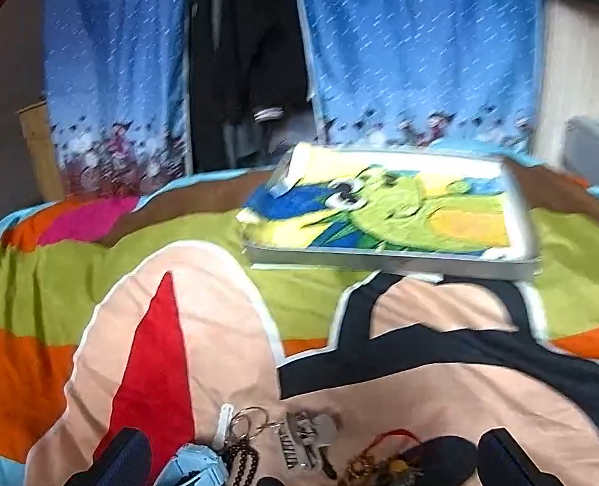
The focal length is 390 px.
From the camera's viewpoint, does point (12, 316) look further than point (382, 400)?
Yes

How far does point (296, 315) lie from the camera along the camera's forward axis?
41.6cm

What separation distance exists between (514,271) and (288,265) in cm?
25.7

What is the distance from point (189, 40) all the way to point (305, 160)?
2.464 ft

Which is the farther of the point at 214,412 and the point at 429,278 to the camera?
the point at 429,278

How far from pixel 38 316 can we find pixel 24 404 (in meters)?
0.173

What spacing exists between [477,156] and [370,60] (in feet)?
1.945

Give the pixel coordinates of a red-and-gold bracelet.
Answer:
(371, 467)

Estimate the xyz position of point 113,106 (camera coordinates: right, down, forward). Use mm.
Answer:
(-635, -499, 1175)

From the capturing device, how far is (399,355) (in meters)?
0.378

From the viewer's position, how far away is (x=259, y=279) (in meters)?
0.445

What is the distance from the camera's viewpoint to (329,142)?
1117 mm

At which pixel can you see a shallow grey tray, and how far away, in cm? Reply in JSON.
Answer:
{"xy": [385, 264], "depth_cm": 41.5}

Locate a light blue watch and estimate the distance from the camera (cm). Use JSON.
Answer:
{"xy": [189, 481], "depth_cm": 27.2}

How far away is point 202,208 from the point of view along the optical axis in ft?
1.874

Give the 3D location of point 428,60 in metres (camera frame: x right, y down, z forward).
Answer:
(0.343, -0.525, 0.951)

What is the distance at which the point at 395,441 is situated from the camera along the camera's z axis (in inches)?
12.56

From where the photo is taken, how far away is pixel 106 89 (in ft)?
3.765

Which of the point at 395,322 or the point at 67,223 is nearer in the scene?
the point at 395,322

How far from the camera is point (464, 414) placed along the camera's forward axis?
31.3 cm
